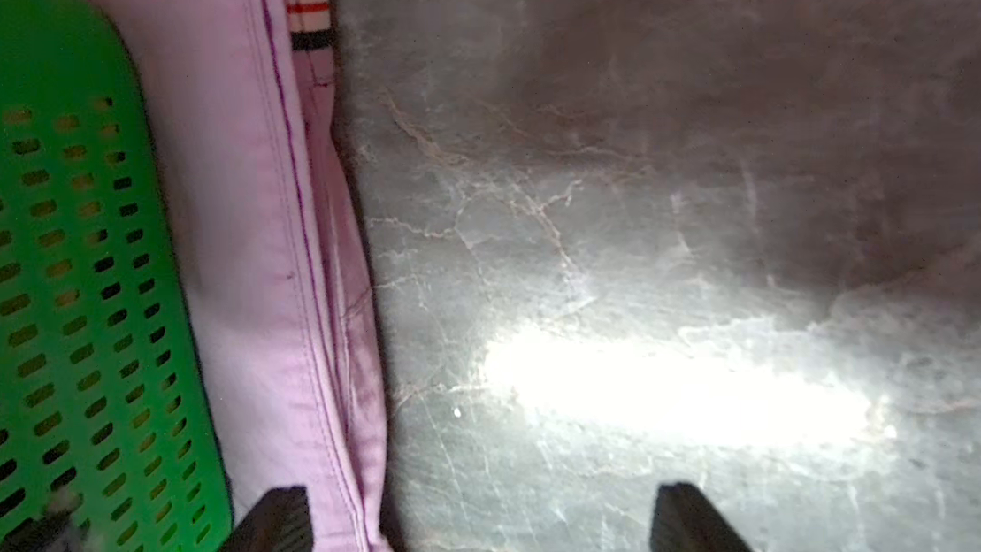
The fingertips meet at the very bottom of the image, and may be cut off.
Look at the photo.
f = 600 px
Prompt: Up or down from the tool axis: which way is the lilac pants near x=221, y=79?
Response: up

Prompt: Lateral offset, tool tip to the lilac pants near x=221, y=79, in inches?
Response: left by 2.5 in

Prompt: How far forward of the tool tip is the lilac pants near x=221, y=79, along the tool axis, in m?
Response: 0.083 m

